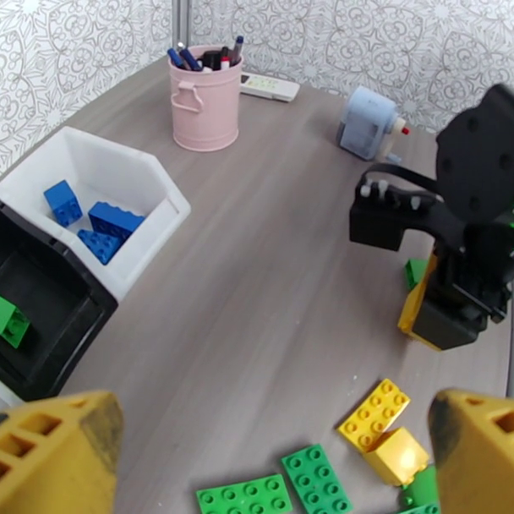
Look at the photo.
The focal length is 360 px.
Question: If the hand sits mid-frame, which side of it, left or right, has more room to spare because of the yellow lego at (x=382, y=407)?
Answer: left

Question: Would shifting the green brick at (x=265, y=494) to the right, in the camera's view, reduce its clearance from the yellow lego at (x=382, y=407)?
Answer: yes

